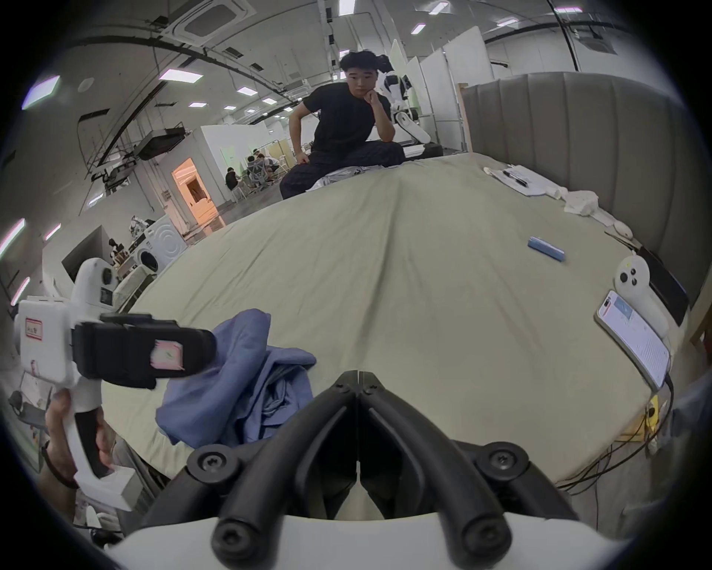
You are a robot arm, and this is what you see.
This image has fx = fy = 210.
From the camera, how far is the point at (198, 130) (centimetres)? About 406.9 cm
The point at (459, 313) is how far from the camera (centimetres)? About 22.2 cm
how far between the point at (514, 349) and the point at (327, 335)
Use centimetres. About 21.3 cm
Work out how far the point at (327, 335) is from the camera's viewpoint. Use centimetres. About 25.5 cm
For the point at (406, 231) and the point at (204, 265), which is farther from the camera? The point at (204, 265)
